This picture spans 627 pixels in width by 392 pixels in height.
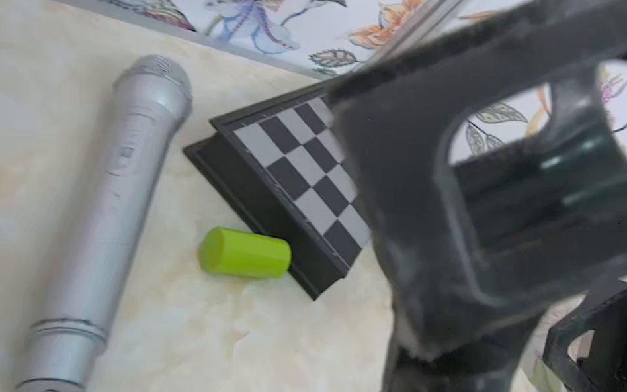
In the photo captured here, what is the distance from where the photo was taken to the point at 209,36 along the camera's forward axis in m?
0.570

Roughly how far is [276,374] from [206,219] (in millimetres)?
121

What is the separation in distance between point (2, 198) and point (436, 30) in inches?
24.95

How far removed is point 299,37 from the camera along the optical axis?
0.651 metres

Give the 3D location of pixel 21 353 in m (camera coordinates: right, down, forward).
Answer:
(-0.127, 0.068, 0.246)

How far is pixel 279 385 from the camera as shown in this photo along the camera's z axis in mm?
328

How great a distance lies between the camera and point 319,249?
0.380 m

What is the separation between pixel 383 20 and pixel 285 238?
1.501 feet

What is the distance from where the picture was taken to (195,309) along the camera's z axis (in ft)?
1.058

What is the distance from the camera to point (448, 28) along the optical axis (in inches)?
28.61

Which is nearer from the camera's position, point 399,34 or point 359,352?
point 359,352

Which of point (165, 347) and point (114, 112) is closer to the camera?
point (165, 347)

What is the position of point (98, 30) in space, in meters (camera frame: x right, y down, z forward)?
(-0.164, -0.124, 0.416)

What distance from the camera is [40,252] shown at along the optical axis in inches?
11.19

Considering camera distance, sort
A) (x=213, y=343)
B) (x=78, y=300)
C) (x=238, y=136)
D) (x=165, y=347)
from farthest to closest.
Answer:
(x=238, y=136)
(x=213, y=343)
(x=165, y=347)
(x=78, y=300)

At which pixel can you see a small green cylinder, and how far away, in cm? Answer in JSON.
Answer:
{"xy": [247, 252], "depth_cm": 34.1}

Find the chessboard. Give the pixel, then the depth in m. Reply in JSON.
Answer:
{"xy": [297, 166], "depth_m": 0.430}

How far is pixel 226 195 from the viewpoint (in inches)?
15.59

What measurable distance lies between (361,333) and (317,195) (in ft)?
0.410
